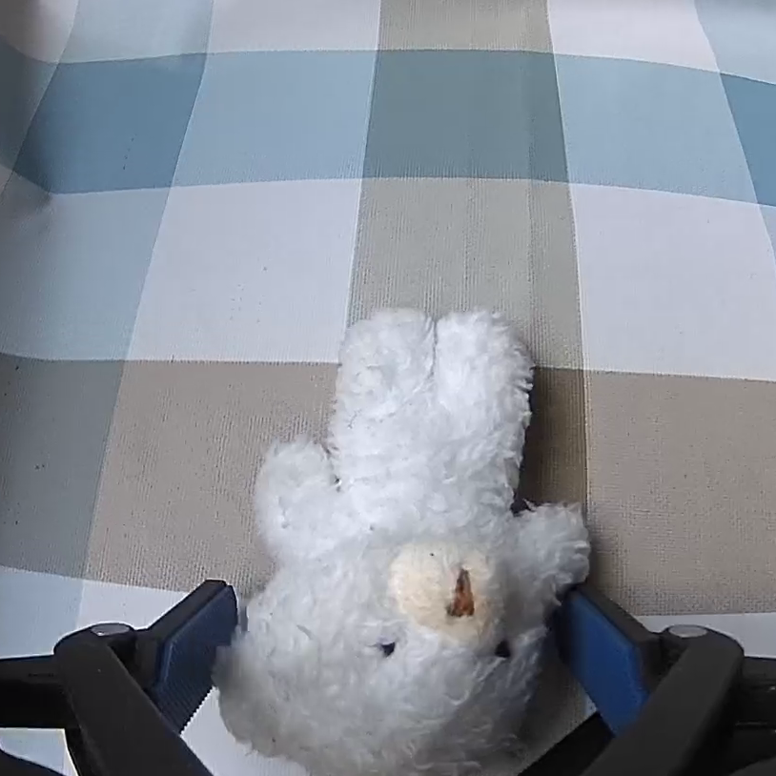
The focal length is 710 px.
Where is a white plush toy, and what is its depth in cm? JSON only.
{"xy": [385, 657], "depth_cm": 11.2}
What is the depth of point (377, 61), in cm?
21.5
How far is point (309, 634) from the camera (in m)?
0.115
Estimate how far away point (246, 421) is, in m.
0.174
